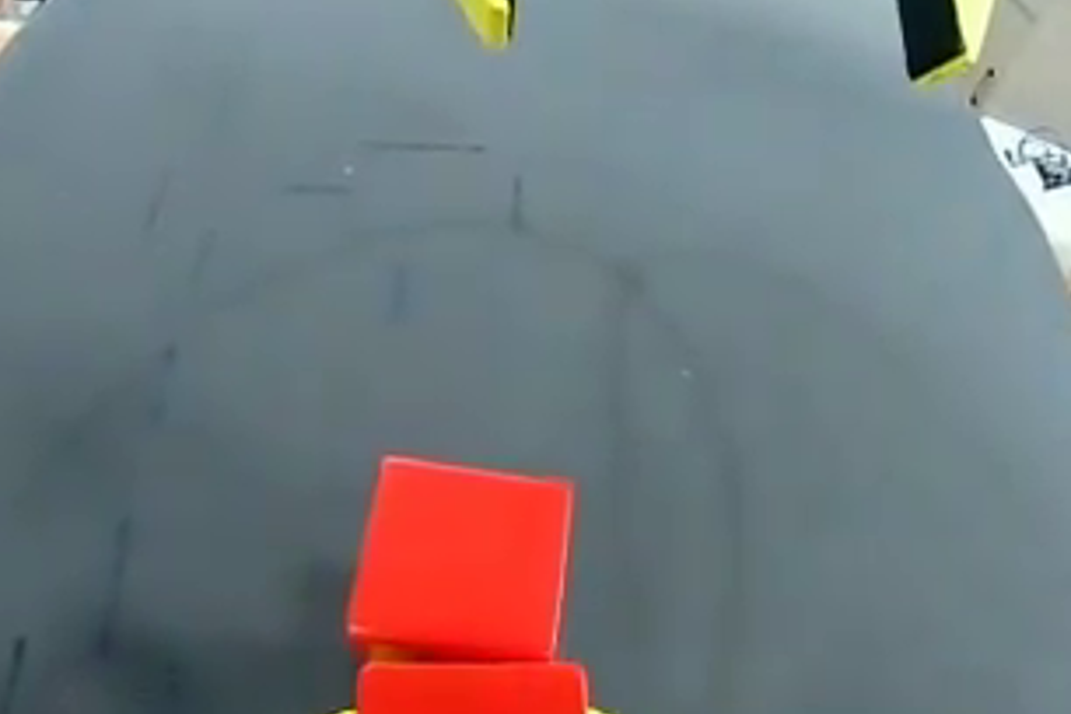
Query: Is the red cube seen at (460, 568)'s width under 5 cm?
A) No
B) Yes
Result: B
